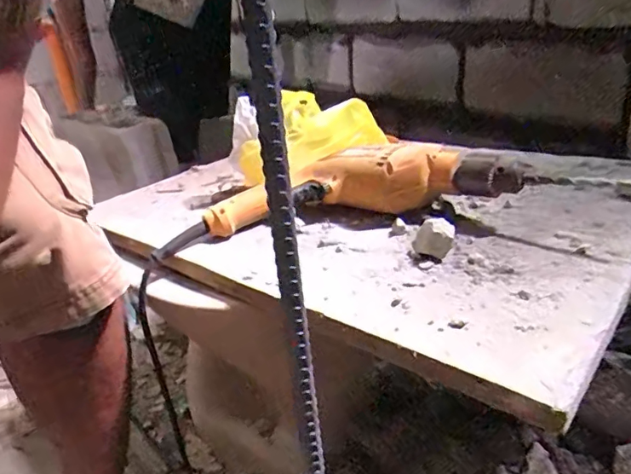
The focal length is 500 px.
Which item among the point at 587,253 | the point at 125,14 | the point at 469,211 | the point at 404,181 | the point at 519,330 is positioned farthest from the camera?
the point at 125,14

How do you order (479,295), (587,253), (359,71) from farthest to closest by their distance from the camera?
1. (359,71)
2. (587,253)
3. (479,295)

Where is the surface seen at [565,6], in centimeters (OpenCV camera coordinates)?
(51.5, -47.4, 102.4)

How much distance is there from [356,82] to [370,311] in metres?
1.348

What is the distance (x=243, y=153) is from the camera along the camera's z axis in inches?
23.86

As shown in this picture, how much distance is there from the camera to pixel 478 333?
344mm

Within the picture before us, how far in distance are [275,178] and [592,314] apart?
10.89 inches

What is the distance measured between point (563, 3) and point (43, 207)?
3.519ft

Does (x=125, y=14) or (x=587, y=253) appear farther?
(x=125, y=14)

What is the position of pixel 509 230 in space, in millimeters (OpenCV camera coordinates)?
(190, -6, 488)

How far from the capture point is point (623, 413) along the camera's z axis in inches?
20.98

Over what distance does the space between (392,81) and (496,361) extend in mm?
1295

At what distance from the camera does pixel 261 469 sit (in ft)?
2.150

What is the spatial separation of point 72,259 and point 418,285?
0.907ft

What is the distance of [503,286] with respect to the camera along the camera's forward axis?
392 millimetres

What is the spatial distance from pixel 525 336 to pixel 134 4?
1.154 m

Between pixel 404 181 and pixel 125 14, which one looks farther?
pixel 125 14

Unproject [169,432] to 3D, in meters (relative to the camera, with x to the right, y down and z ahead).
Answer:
(-0.217, 0.291, 0.742)

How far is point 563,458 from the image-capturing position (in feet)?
1.802

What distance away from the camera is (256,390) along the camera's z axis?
0.692 m

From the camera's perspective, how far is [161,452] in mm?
732

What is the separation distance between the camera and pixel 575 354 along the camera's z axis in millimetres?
317

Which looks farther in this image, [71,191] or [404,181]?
[404,181]
